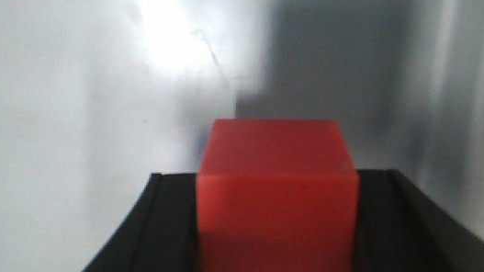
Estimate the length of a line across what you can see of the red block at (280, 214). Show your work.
Physical size ≈ 3.2 cm
Edge pixels: (197, 214), (355, 214)
Apparent size = 355 − 197 = 158 px
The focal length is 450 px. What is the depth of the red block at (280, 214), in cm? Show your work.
Distance = focal length × physical size / apparent size = 450 × 3.2 / 158 = 9.1 cm
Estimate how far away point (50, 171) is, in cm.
16.8
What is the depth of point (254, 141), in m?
0.106
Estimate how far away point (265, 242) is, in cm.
9.6
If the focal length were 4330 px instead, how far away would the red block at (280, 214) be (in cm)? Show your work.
Distance = focal length × physical size / apparent size = 4330 × 3.2 / 158 = 87.7 cm
